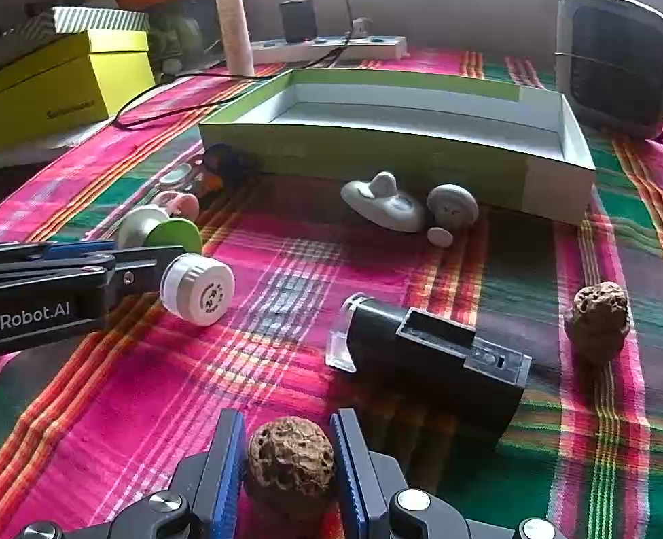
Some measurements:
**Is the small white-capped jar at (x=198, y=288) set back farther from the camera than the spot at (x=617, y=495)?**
yes

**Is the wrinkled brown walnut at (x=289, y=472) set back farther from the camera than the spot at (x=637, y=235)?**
no

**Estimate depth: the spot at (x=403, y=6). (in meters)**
Depth: 0.620m.

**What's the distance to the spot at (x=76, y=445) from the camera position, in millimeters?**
Somewhere near 124mm.

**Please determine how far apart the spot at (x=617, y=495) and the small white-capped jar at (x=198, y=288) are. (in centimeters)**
Estimated: 16.9cm.

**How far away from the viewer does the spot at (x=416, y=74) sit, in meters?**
Close to 0.322m.

